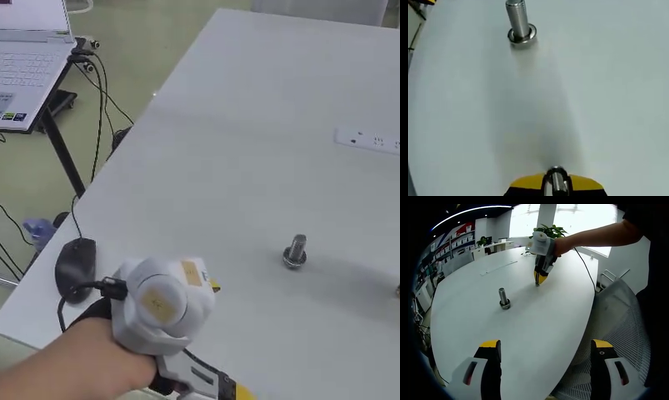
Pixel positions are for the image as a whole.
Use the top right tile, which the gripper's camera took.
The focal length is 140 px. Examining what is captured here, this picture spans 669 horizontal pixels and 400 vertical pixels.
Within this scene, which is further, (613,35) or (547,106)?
(613,35)

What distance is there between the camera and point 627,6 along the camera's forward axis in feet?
0.66

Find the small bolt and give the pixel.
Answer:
(558, 182)

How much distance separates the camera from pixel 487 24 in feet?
0.65

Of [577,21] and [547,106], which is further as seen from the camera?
[577,21]

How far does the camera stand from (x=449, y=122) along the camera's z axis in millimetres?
151

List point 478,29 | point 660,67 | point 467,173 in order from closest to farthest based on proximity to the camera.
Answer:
1. point 467,173
2. point 660,67
3. point 478,29

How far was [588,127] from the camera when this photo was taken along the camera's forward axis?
5.39 inches

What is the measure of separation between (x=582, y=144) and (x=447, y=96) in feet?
0.59

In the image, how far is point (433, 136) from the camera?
14.8cm

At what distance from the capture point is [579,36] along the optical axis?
0.571 feet

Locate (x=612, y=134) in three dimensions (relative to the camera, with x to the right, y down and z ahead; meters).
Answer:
(0.079, 0.037, 0.132)

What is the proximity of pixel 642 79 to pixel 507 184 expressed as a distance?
0.21 metres

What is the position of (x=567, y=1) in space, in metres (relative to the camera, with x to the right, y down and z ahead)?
(0.046, -0.173, 0.203)

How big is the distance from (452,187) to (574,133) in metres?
0.17

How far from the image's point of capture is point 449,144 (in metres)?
0.14

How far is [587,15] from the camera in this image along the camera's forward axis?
18.9 centimetres

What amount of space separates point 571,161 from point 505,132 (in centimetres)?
7.5
